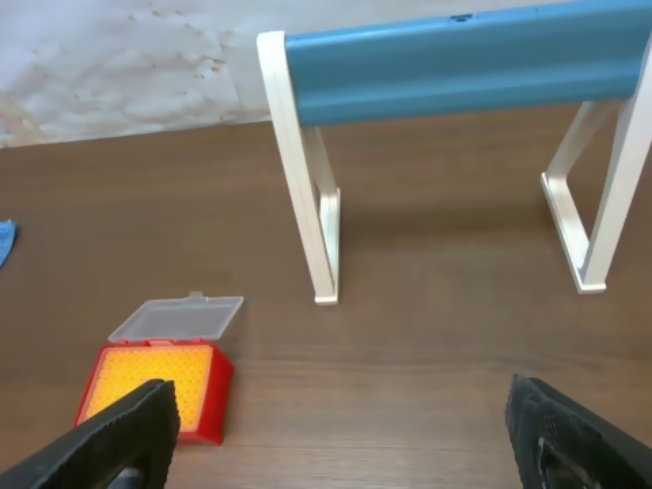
**Question:** What's the depth to point (189, 364)?
A) 89.0 cm
B) 382.5 cm
C) 43.0 cm
D) 184.6 cm
**Answer:** C) 43.0 cm

**Question:** Estimate how far from the lens point (266, 356) is.
A) 11.1 cm
B) 48.4 cm
C) 23.2 cm
**Answer:** B) 48.4 cm

**Question:** How much deeper does point (46, 211) sit in the image than point (424, 338)?
A) 12.7 cm
B) 21.6 cm
**Answer:** B) 21.6 cm

**Question:** am i right that point (3, 109) is further from camera than point (549, 291)
A) No
B) Yes
**Answer:** B) Yes

**Question:** Looking at this photo, what's the depth of point (561, 167)?
A) 50.8 cm
B) 20.1 cm
C) 31.9 cm
**Answer:** A) 50.8 cm

**Question:** What's the straight distance from point (189, 364) over to point (266, 356)?
A) 5.9 cm
B) 8.6 cm
**Answer:** B) 8.6 cm

